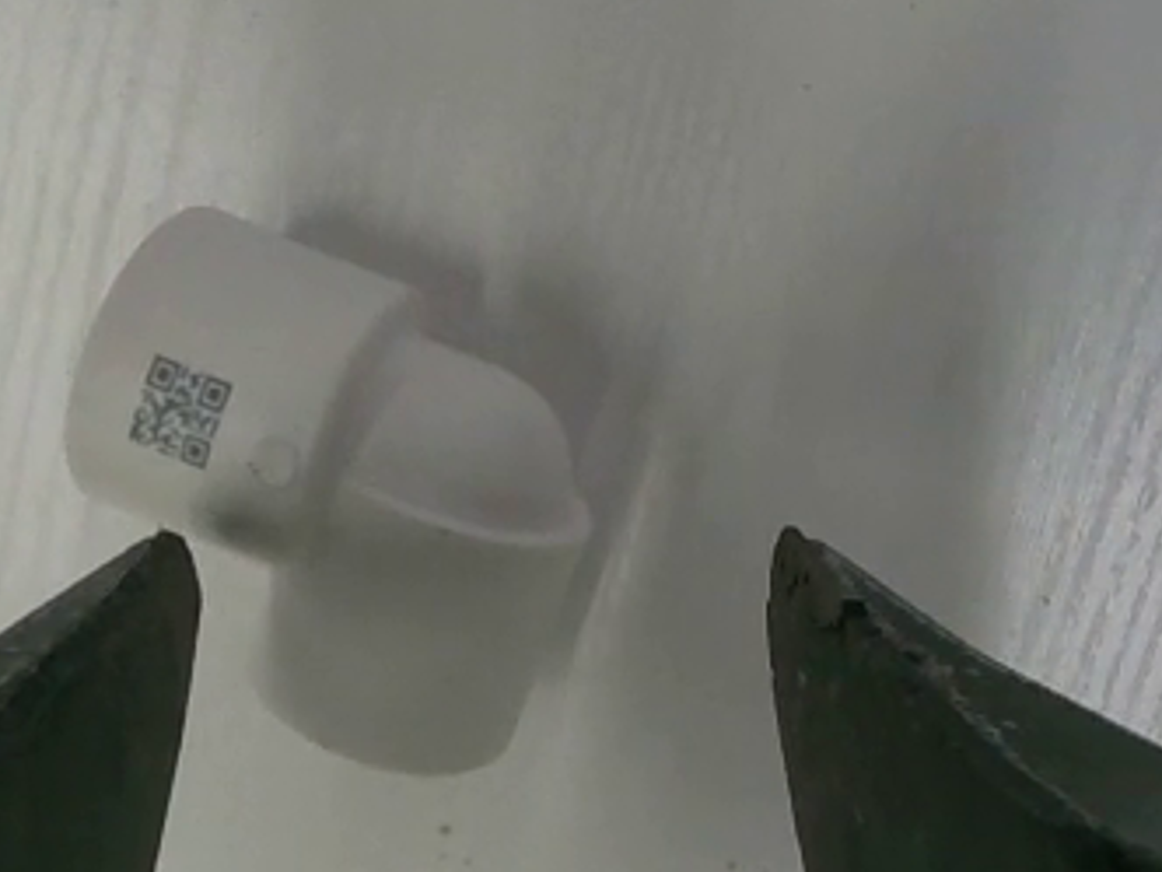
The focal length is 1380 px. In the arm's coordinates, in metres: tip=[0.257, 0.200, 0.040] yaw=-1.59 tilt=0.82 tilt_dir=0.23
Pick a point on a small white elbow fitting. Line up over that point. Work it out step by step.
Small white elbow fitting: at (264, 407)
Spot straight below the gripper: (483, 572)
Gap right in the image ≈ -0.022 m
Gap up in the image ≈ 0.018 m
Image right, in the arm's axes = (cos(yaw), sin(yaw)) = (cos(-1.59), sin(-1.59)) = (-0.019, -1.000)
Image up, in the arm's axes = (-sin(yaw), cos(yaw)) = (1.000, -0.019)
Move = gap right * image right + gap up * image up = -0.022 * (-0.019, -1.000) + 0.018 * (1.000, -0.019) = (0.018, 0.022) m
New position = tip + move = (0.257, 0.200) + (0.018, 0.022) = (0.275, 0.222) m
Distance to move = sqrt(0.018^2 + 0.022^2) = 0.028 m
Already lined up (within 0.02 m)? 0.028 >= 0.02, so no
